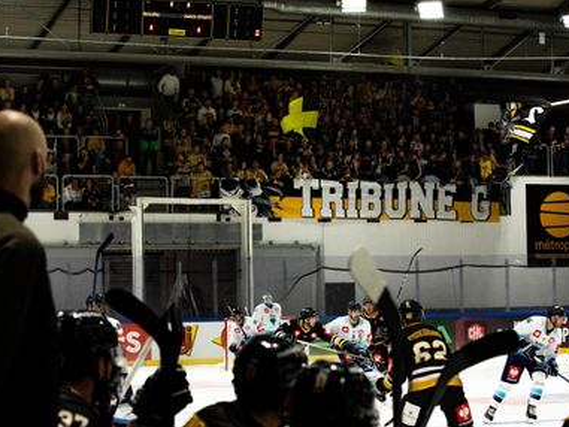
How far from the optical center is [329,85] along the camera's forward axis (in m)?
26.2

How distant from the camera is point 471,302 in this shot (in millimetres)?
22038

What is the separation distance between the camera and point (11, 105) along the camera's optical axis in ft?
76.8

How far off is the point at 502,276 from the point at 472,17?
6130 mm

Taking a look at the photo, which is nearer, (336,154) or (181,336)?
(181,336)

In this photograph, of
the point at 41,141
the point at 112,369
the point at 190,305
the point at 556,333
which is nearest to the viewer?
the point at 41,141

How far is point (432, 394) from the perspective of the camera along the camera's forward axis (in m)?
3.10

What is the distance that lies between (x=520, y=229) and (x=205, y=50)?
316 inches

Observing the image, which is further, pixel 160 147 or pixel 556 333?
pixel 160 147

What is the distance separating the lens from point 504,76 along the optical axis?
88.6 ft

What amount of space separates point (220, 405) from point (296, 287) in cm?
1846

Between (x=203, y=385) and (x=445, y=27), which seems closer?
(x=203, y=385)

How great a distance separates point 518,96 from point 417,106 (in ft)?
10.1

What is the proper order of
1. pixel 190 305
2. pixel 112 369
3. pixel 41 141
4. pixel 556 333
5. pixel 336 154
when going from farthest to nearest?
pixel 336 154, pixel 190 305, pixel 556 333, pixel 112 369, pixel 41 141

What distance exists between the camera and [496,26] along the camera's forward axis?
25514 mm

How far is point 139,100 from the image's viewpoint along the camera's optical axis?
2602cm

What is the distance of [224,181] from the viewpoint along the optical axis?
23.0 metres

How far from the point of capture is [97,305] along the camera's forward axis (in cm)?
1640

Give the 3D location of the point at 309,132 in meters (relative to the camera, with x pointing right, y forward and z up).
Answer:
(0.54, 25.12, 1.74)

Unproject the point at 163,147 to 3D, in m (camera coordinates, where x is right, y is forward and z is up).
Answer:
(-2.46, 24.09, 1.35)

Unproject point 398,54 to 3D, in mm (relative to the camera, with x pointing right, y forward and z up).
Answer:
(2650, 27347, 3715)

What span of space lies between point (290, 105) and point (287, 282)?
4.04 metres

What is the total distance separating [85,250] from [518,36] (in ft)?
38.9
